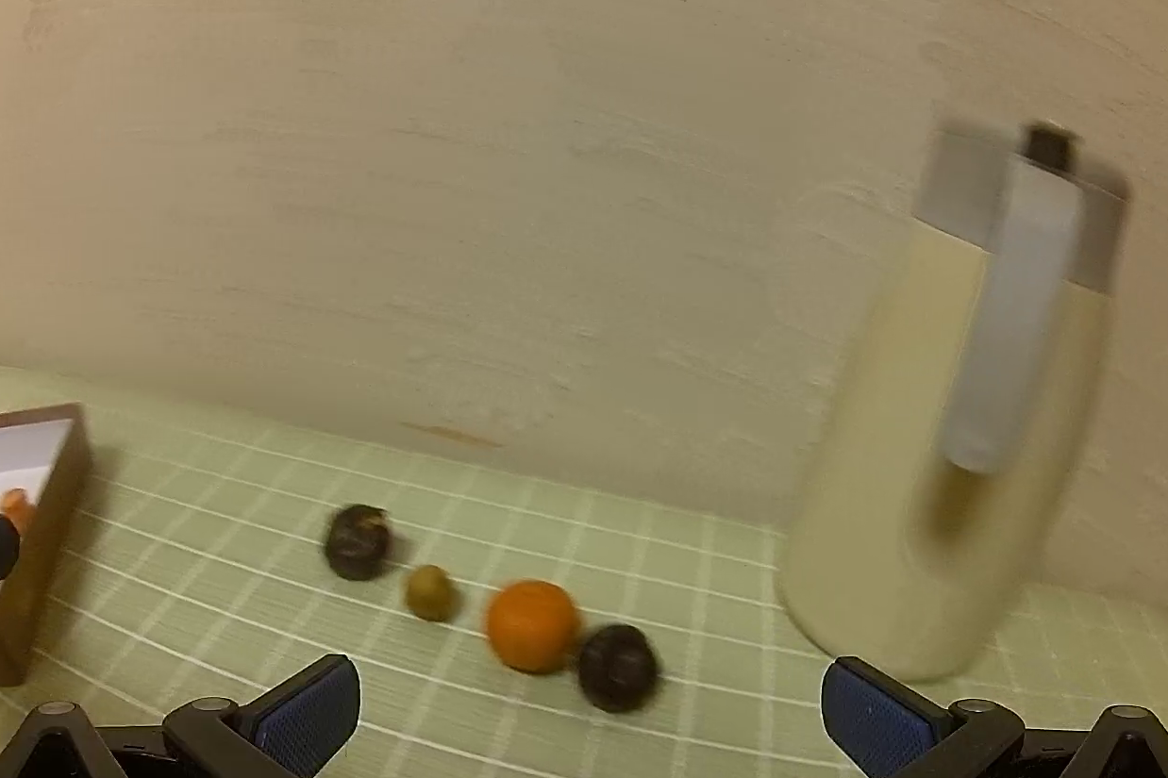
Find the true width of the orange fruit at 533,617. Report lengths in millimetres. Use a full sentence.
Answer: A grasp on the orange fruit at 533,617 requires a jaw opening of about 41 mm.
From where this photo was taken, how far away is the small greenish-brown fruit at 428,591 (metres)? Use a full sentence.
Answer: The distance from the camera to the small greenish-brown fruit at 428,591 is 0.325 m.
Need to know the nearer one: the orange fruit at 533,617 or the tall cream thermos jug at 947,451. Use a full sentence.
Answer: Comparing the orange fruit at 533,617 with the tall cream thermos jug at 947,451, the nearer to the camera is the tall cream thermos jug.
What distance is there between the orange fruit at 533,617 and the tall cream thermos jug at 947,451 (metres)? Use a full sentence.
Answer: Measured in 3D, the distance from the orange fruit at 533,617 to the tall cream thermos jug at 947,451 is 0.182 m.
